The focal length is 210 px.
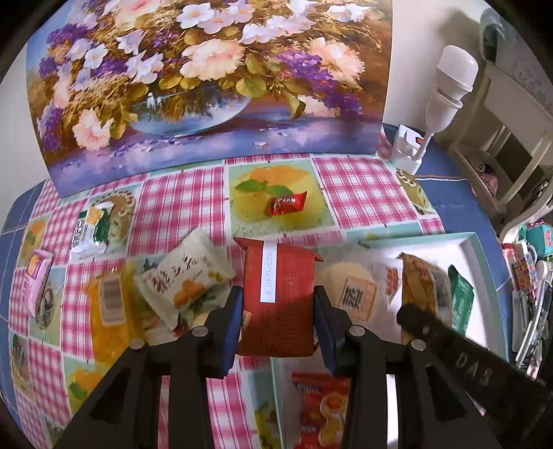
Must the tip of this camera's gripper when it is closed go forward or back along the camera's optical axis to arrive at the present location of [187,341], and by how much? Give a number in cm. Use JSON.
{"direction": "back", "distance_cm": 6.3}

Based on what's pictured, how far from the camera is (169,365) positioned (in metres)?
0.062

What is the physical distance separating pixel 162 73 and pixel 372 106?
29.1 cm

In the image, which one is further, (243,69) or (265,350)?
(243,69)

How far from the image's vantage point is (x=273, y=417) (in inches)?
5.31

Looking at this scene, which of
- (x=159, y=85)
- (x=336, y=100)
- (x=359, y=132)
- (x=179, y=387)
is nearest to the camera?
(x=179, y=387)

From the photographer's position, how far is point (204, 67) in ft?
0.611

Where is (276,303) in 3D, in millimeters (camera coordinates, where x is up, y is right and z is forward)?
(-35, 1, 109)

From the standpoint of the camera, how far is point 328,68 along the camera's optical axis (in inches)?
8.05

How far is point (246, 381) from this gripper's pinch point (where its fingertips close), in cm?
9.7

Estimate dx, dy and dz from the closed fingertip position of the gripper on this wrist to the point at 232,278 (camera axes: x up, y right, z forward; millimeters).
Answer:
(-4, -40, 60)

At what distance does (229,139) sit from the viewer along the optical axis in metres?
0.263

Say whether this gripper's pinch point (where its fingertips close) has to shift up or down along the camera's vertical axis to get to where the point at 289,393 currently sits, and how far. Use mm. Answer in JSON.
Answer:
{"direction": "down", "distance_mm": 94}

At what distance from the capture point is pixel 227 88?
0.698ft

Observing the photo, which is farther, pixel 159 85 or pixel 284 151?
pixel 284 151

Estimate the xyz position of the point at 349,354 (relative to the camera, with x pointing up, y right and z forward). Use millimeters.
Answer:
(-44, 28, 67)

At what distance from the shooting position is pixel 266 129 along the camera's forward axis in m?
0.261

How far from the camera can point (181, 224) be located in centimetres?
22.8

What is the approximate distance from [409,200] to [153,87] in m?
0.383

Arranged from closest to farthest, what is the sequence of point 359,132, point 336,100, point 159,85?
point 159,85 → point 336,100 → point 359,132

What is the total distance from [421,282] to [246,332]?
13.0 cm

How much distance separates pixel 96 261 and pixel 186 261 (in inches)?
5.70

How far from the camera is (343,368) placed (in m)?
0.063

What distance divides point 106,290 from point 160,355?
13.6 centimetres

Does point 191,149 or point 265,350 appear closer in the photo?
point 265,350

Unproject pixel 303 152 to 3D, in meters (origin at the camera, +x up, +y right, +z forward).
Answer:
(0.124, 0.041, 0.293)

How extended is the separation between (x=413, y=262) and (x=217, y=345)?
5.93 inches
